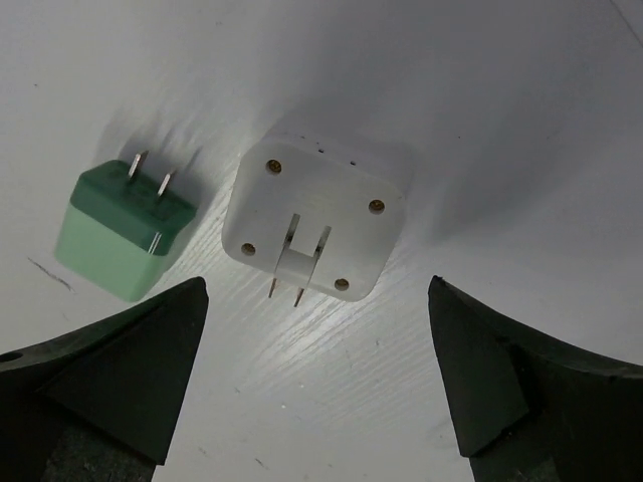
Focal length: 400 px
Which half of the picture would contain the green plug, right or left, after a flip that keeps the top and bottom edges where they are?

right

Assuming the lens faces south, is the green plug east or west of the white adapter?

east

